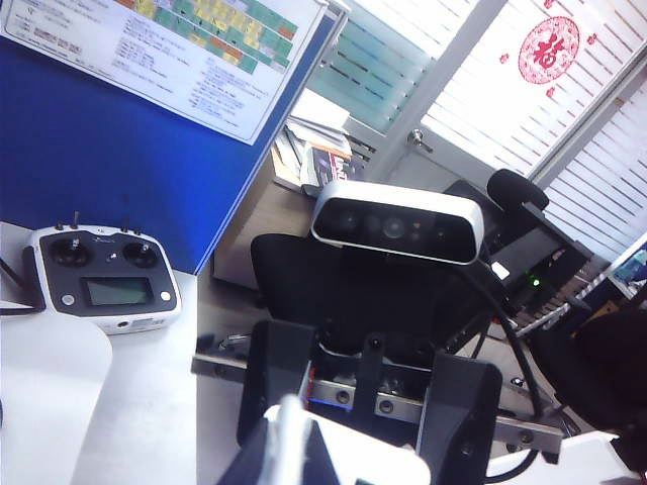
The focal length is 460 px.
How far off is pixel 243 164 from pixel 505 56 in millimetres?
1670

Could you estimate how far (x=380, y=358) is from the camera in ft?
0.690

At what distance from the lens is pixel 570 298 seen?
7.138 feet

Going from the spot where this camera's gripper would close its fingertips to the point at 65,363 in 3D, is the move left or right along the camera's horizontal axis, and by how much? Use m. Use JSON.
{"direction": "left", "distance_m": 0.253}

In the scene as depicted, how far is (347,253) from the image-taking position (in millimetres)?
216

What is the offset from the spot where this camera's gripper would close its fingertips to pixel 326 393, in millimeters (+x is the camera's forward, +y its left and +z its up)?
(117, -6, -31)

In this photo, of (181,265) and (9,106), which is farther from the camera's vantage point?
(181,265)

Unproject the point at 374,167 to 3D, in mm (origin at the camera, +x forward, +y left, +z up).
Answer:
(2091, -193, 349)

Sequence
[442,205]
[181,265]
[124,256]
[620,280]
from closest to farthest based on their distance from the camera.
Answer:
[442,205]
[124,256]
[181,265]
[620,280]

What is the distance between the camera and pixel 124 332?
57.0 centimetres

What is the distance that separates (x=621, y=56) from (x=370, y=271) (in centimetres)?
231.4

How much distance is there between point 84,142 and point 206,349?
0.450 metres

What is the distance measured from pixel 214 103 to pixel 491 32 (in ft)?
5.362

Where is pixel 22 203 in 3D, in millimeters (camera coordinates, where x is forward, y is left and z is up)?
(595, 399, 52)

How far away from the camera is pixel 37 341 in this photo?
0.453 m

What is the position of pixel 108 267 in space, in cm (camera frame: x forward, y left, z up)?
(58.1, 28.2, -3.0)

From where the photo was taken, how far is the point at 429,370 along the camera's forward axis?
20.6 centimetres

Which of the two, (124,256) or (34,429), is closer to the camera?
(34,429)

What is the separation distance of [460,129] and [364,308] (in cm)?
201.3

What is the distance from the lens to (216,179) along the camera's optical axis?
2.096ft

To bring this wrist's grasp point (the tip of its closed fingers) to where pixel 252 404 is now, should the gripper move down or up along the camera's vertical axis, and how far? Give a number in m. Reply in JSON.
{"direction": "down", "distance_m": 0.032}

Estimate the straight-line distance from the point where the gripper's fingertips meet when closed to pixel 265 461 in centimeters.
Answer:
0.9

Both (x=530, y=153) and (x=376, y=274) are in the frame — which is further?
(x=530, y=153)

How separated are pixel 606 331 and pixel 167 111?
2.217 metres

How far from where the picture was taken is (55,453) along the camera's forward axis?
15.28 inches

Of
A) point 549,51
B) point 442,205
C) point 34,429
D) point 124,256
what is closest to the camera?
point 442,205

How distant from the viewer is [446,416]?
0.578 feet
